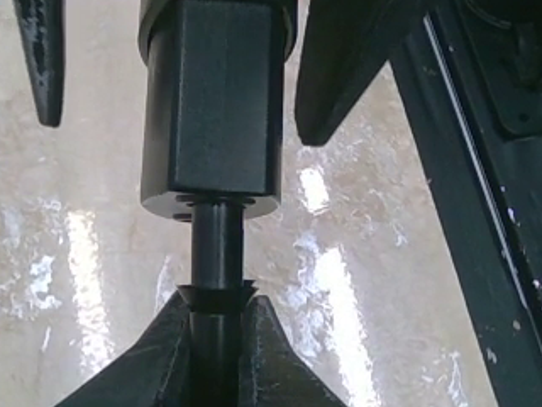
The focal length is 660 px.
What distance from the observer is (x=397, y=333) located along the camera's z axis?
35.9cm

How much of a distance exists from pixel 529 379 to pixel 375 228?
0.116 m

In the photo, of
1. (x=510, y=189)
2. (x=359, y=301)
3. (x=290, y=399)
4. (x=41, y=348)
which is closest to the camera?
(x=290, y=399)

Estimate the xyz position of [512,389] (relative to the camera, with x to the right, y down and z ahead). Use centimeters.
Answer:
(13.0, 10.0, 35.6)

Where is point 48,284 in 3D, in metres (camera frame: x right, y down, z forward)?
(-0.119, 0.043, 0.351)

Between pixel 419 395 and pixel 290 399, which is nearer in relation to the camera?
pixel 290 399

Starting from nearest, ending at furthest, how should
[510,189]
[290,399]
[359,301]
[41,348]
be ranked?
[290,399] < [41,348] < [359,301] < [510,189]

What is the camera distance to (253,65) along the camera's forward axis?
0.342 ft

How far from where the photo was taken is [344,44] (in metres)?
0.141

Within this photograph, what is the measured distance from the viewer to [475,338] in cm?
36.2

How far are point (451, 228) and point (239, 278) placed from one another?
295 mm

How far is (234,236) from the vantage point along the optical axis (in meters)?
0.110

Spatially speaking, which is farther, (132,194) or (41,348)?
(132,194)

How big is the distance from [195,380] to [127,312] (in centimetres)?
25.0

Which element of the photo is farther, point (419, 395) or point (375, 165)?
point (375, 165)

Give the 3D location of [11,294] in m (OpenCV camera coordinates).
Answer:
(-0.138, 0.048, 0.347)

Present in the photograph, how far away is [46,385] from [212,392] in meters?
0.254

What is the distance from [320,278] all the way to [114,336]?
4.53 inches

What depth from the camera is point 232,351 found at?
10.9cm

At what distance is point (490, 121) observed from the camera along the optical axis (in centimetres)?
40.8

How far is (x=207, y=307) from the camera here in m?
0.109

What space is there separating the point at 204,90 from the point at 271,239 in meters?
0.272

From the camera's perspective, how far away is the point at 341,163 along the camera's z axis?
39.3 cm
